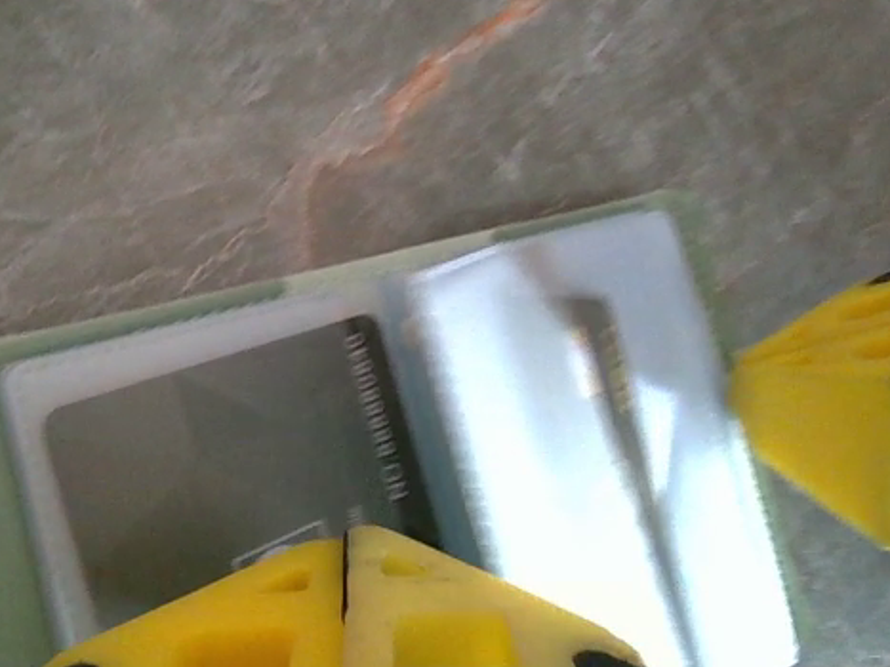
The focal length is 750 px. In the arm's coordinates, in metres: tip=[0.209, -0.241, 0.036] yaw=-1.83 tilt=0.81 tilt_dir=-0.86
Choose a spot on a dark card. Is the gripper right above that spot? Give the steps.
Dark card: pixel (225, 444)
Going straight down, the gripper lands at: (291, 550)
Offset right in the image ≈ -0.010 m
Offset up in the image ≈ 0.016 m
Image right, in the arm's axes = (cos(yaw), sin(yaw)) = (cos(-1.83), sin(-1.83)) = (-0.256, -0.967)
Image up, in the arm's axes = (-sin(yaw), cos(yaw)) = (0.967, -0.256)
Move = offset right * image right + offset up * image up = -0.010 * (-0.256, -0.967) + 0.016 * (0.967, -0.256) = (0.018, 0.006) m
Goal = tip + move = (0.209, -0.241) + (0.018, 0.006) = (0.227, -0.235) m
Distance to move = sqrt(0.018^2 + 0.006^2) = 0.019 m
Lined up (within 0.02 m)? 0.019 < 0.02, so yes
